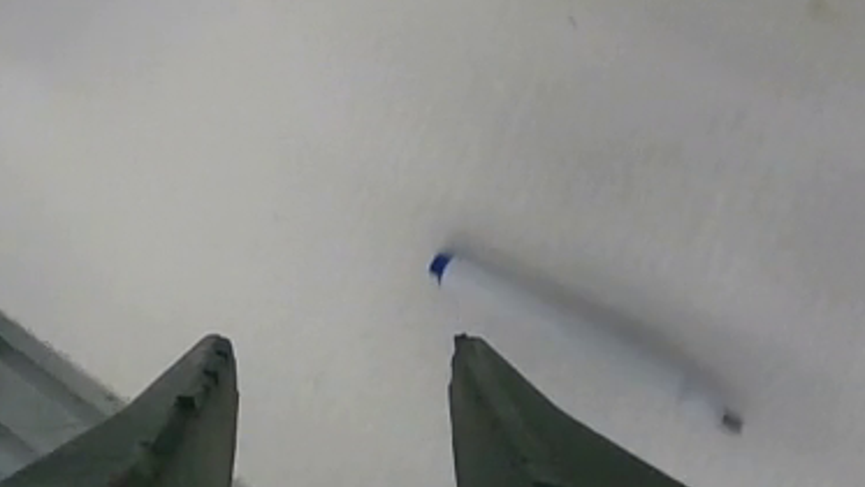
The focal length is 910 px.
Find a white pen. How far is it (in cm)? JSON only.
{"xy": [615, 346], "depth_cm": 23.3}
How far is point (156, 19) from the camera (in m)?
0.307
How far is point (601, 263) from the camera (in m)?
0.235
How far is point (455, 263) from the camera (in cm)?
25.5
